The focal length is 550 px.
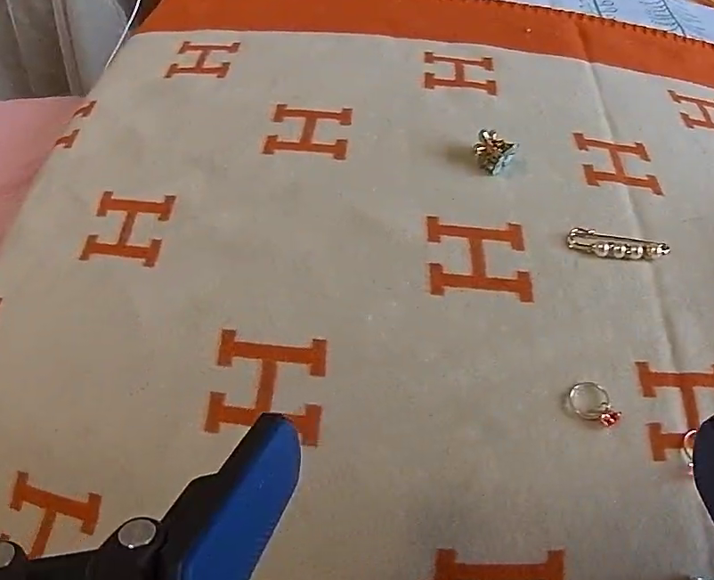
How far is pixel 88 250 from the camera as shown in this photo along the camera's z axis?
254 mm

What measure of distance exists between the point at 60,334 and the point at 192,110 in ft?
0.506

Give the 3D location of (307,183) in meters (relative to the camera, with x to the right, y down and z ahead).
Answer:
(-0.026, -0.053, 0.272)

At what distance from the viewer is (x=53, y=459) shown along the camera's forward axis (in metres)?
0.195

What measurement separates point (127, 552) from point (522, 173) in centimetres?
25.4

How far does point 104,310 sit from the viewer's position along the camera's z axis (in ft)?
0.767

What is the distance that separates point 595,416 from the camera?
196 mm

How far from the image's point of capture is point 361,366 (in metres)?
0.215

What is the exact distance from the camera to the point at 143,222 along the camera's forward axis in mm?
262

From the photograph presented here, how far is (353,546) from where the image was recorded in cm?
17.6

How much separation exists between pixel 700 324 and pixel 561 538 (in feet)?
0.401

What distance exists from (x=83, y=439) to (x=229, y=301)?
8.8 cm

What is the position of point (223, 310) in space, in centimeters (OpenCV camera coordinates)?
(-5.8, 0.9, 23.2)

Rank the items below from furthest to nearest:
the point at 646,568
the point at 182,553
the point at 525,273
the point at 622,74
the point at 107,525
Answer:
the point at 622,74, the point at 525,273, the point at 107,525, the point at 646,568, the point at 182,553

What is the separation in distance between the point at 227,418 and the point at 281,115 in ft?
0.581

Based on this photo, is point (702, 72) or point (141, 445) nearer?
point (141, 445)

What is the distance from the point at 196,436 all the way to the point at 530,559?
0.429 feet

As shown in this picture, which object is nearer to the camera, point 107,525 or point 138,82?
point 107,525

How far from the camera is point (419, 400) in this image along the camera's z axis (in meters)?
0.206

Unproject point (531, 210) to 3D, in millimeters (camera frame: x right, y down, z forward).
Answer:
(85, -39, 257)

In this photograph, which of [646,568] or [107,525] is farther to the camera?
[107,525]

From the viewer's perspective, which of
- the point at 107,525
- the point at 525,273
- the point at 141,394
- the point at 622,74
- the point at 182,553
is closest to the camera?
the point at 182,553

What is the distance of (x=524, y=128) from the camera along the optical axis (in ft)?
0.960
